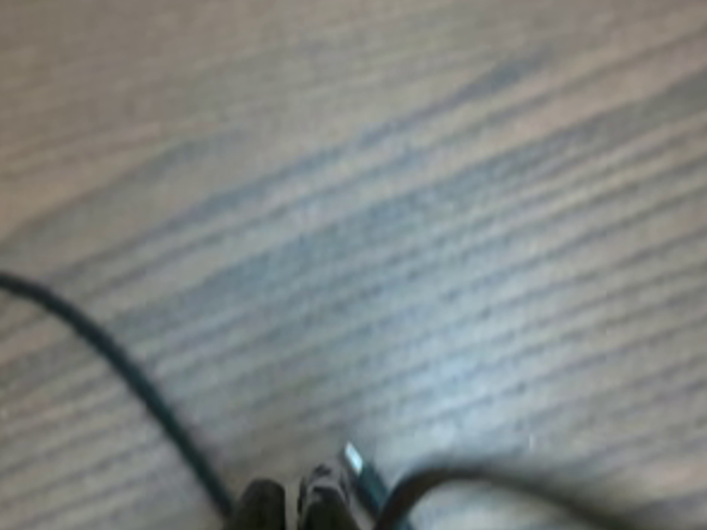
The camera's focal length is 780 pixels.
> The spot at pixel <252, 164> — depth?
Approximately 0.225 m
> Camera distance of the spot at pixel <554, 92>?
Approximately 0.232 m
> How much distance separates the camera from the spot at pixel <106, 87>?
Approximately 0.229 m
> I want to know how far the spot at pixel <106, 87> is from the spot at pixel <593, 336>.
Approximately 0.157 m
